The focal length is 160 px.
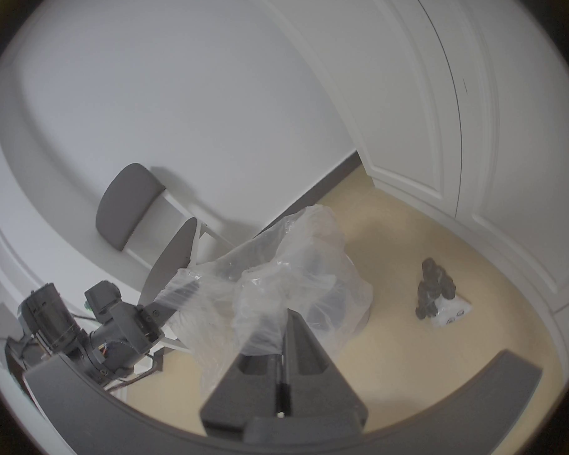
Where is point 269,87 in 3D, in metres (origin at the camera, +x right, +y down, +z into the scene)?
(-0.056, -0.578, 0.531)

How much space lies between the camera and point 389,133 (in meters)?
0.351

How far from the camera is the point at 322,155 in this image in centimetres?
76.3

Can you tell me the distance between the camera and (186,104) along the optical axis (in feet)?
1.547

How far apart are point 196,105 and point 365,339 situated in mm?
996

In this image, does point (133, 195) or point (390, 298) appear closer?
point (390, 298)

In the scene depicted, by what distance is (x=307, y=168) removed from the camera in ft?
2.560

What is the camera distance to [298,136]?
681 mm

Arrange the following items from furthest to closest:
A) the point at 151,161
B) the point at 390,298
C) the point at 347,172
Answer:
the point at 347,172 > the point at 151,161 > the point at 390,298

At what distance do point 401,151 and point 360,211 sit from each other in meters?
0.335

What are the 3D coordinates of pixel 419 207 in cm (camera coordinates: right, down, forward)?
(48.4, -7.2, 47.2)

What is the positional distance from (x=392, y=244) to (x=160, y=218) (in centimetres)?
100.3

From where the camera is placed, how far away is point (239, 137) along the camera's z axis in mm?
612

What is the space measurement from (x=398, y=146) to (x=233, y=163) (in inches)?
24.36

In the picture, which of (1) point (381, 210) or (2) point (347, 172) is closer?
(1) point (381, 210)

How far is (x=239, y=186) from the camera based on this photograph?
0.723 metres

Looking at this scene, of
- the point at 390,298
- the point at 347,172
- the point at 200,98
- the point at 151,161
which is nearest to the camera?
the point at 390,298

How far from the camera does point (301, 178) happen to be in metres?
0.797

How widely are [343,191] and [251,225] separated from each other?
20.48 inches

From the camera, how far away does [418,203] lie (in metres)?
0.466

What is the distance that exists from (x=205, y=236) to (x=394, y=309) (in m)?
0.858

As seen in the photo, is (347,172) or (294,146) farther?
(347,172)

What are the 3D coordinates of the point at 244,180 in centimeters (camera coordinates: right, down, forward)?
(-18.6, -21.9, 71.6)
